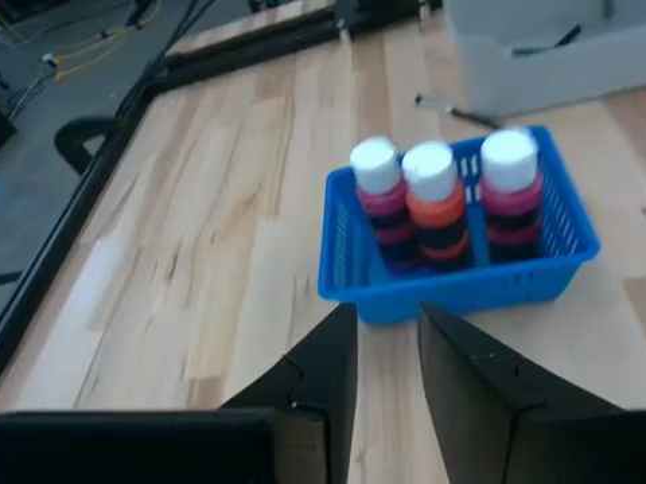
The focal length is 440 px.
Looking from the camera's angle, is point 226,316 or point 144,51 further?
point 144,51

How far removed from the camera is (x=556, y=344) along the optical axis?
24.4cm

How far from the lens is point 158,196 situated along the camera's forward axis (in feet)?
1.618

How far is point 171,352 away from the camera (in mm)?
343

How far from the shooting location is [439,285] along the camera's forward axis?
0.774 ft

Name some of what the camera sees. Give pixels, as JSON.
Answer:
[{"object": "blue rack", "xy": [552, 249]}]

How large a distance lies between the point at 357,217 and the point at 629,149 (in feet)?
0.698

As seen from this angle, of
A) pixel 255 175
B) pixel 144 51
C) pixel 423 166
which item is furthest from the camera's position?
pixel 144 51

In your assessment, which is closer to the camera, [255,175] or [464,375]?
[464,375]

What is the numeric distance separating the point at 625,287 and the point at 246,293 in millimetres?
266

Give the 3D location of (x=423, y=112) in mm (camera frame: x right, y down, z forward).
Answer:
(100, -129, 428)

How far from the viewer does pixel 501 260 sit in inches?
10.43

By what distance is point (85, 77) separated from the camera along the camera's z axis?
3.547 meters

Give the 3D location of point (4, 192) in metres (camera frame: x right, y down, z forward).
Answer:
(-1.892, -0.293, 2.712)

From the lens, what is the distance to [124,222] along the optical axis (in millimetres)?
484

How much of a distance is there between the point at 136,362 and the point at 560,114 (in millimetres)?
405

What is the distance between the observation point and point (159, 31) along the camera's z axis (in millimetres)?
3626
